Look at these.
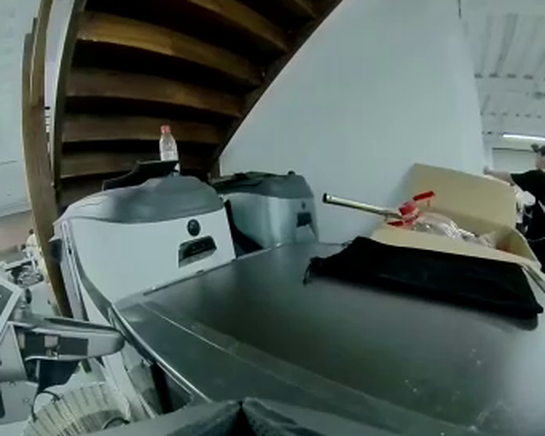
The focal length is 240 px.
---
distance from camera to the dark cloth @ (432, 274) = 0.34 m
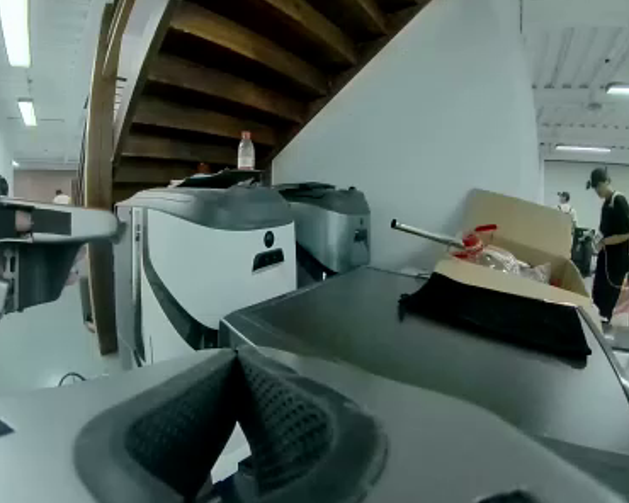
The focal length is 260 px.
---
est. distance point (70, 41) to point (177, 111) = 1.78 m
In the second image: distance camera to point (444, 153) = 1.41 m
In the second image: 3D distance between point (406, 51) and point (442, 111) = 0.43 m
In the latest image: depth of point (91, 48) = 1.39 m
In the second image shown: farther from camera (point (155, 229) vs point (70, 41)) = point (70, 41)
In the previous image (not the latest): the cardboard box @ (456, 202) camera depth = 1.08 m
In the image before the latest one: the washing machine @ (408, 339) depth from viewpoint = 0.19 m
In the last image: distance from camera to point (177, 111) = 1.18 m
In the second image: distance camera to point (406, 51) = 1.33 m
